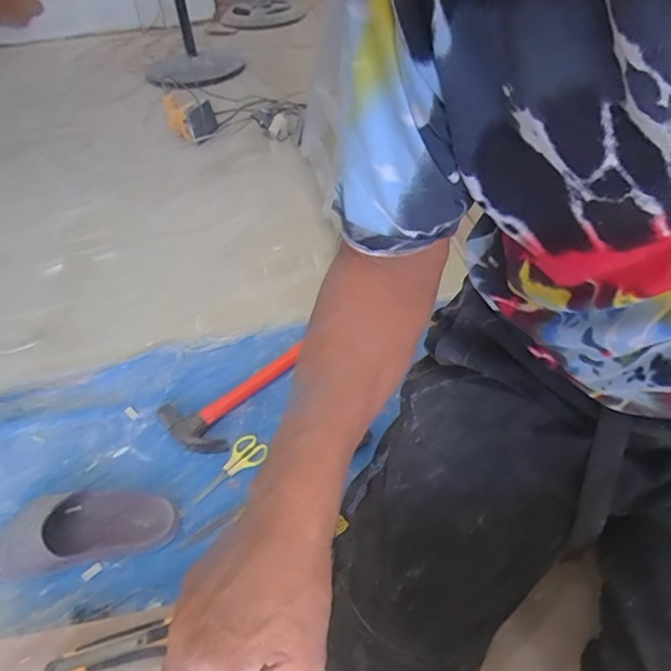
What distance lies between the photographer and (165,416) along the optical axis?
0.783m

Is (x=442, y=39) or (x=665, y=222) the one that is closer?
(x=442, y=39)

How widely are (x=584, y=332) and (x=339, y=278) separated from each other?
0.584 feet

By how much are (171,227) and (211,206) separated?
4.73 inches

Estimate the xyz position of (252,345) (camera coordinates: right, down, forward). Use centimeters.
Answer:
(-15.0, 1.9, 90.1)

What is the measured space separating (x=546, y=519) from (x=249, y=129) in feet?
4.581

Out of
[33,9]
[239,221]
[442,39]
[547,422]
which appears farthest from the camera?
[33,9]

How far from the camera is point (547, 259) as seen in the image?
0.305 metres

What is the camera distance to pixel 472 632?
0.423 m

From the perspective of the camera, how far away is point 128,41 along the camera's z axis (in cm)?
201.9

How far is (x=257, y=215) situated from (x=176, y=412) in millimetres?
589

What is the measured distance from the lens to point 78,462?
2.457ft

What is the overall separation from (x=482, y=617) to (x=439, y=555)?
65 mm

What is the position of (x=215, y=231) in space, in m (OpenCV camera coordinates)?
(-0.284, -0.247, 1.187)

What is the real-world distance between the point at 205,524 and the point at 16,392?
47.0cm

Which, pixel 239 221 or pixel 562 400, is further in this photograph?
pixel 239 221

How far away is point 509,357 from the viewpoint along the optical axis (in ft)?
1.492

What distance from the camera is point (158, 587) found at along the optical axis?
2.039ft

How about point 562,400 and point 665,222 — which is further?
point 562,400

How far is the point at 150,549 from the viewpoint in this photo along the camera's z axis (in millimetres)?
647

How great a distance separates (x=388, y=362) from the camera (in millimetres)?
346

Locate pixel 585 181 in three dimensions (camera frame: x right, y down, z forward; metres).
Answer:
(0.116, -0.071, 0.232)

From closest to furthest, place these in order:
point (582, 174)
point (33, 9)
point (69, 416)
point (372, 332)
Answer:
point (582, 174)
point (372, 332)
point (69, 416)
point (33, 9)
